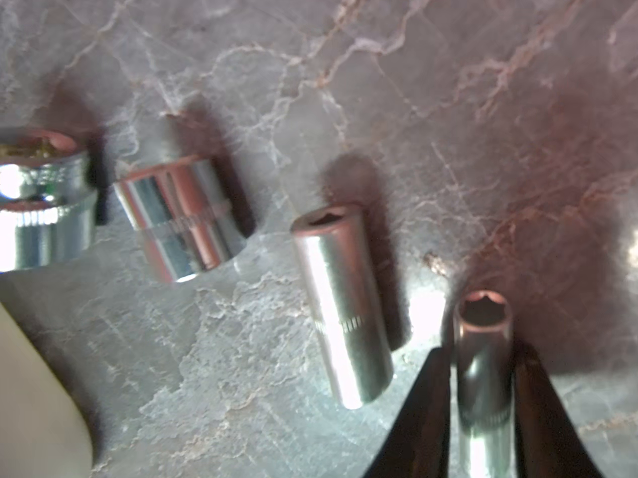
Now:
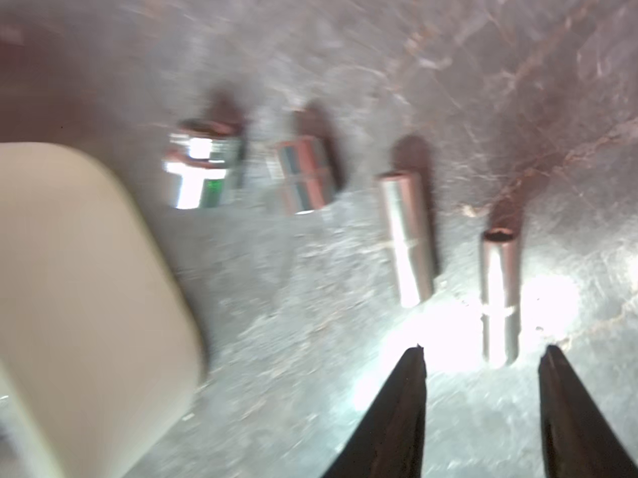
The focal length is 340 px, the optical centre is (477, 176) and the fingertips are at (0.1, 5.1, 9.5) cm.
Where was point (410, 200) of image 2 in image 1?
[348, 257]
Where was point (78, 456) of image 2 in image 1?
out of view
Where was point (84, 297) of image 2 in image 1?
out of view
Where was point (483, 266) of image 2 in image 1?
[460, 357]
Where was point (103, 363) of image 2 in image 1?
out of view
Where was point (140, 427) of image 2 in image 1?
out of view
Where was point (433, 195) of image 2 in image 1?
[386, 243]
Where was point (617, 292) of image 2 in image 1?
out of view
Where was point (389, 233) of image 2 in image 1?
[318, 311]
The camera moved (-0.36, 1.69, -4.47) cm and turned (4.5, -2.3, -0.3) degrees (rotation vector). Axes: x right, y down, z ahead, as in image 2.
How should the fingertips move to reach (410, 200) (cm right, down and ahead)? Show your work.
Match in image 1: (348, 257)
Lens distortion: small
Without the rotation = (348, 257) rotated by (-4.5, 2.3, 0.3) degrees = (360, 284)
Parallax in y = 284 - 200 = 84 px
Pixels from centre = 284 - 176 = 108 px
Depth = (focal length × move down - pixels from centre × move ahead) / parallax = (340 × 1.69 - 108 × (-4.47)) / 84 = (574.6 - (-482.76)) / 84 = 1057.36 / 84 = 12.6 cm
Right of the camera = (x - centre x) × depth / focal length = (410 - 477) × 12.6 / 340 = -2.5 cm
Down from the camera = (y - centre y) × depth / focal length = (200 - 176) × 12.6 / 340 = 0.9 cm
From the fingertips = (right, down, depth) - fingertips = (-2.5, 0.9, 12.6) - (0.1, 5.1, 9.5) = (-2.6, -4.2, 3.1) cm
Between the fingers? no
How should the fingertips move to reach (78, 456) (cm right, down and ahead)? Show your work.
Match in image 1: out of view, so can't triangulate
Estimated depth ≈ 11.1 cm
Right of the camera ≈ -13.1 cm
Down from the camera ≈ 8.6 cm
From the fingertips = (right, down, depth) - fingertips = (-13.1, 8.6, 11.1) - (0.1, 5.1, 9.5) = (-13.2, 3.5, 1.6) cm
Between the fingers? no
